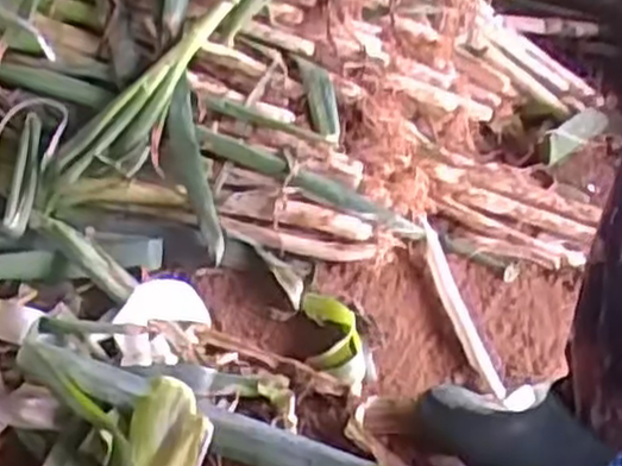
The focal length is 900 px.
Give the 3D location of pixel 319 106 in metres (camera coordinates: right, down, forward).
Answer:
(0.008, -0.157, 1.125)

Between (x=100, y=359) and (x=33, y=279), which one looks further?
(x=33, y=279)

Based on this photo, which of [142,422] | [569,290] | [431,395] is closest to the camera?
[142,422]

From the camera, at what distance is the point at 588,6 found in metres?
1.583

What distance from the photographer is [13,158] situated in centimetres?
105.0

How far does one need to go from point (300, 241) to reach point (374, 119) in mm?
190

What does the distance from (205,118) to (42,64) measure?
8.28 inches

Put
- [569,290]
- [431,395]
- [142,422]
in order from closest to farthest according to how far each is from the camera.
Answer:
1. [142,422]
2. [431,395]
3. [569,290]

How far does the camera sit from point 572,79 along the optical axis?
56.20 inches

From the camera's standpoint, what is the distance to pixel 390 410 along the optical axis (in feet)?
2.960

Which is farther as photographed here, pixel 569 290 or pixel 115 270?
pixel 569 290

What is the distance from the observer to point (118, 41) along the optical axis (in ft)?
3.560

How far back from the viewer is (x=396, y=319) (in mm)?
1045

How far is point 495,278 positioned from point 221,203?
34.6cm

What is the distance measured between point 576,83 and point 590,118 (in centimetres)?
7.6

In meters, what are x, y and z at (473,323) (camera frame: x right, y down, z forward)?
(0.184, 0.105, 1.052)

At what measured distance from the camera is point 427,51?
127.9 centimetres

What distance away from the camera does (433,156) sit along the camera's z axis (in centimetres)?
121.4

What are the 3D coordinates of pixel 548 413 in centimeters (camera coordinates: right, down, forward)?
(20.9, 16.1, 81.9)

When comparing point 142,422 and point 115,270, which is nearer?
point 142,422

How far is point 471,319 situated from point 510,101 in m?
0.413

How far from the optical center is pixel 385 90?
1.180 m

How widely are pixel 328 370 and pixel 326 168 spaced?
0.911 feet
